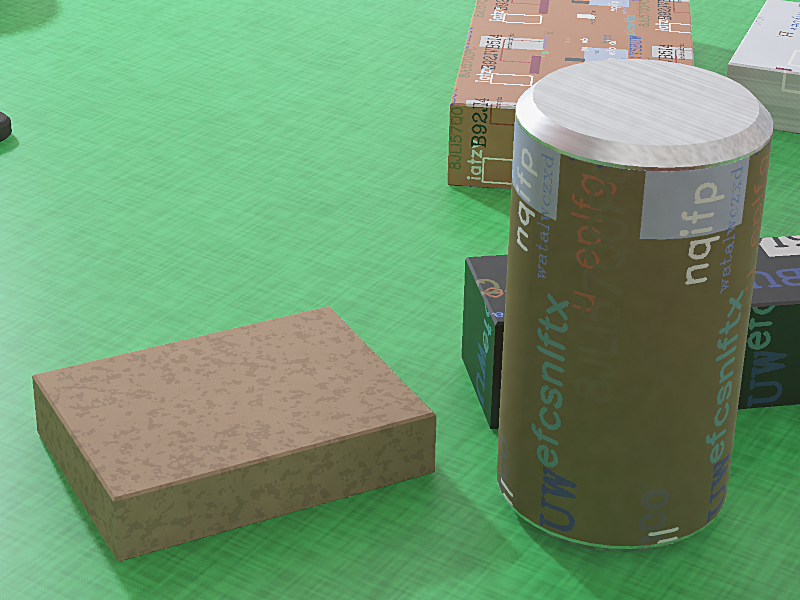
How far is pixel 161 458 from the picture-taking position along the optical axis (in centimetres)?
48.9

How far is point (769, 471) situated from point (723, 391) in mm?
64

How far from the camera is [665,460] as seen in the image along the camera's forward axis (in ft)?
1.551

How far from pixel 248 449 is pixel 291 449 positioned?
0.012 m

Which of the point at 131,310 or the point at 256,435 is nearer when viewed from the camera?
the point at 256,435

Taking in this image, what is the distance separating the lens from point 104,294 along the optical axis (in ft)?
2.017

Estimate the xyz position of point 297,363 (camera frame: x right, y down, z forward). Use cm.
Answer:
(-3.1, 1.9, 53.5)

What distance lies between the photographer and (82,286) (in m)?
0.619

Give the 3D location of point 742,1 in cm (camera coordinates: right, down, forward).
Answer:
(17.2, -15.0, 89.4)

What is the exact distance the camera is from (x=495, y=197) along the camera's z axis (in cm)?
68.8

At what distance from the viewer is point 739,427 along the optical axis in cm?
54.7

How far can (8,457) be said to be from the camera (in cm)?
52.6

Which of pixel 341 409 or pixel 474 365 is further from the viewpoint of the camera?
pixel 474 365

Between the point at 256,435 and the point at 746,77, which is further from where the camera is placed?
the point at 746,77

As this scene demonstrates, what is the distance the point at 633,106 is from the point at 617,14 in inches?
12.91

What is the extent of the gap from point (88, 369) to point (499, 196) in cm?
21.5

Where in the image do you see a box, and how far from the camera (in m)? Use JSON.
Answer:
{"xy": [230, 429], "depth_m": 0.502}

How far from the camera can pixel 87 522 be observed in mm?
498
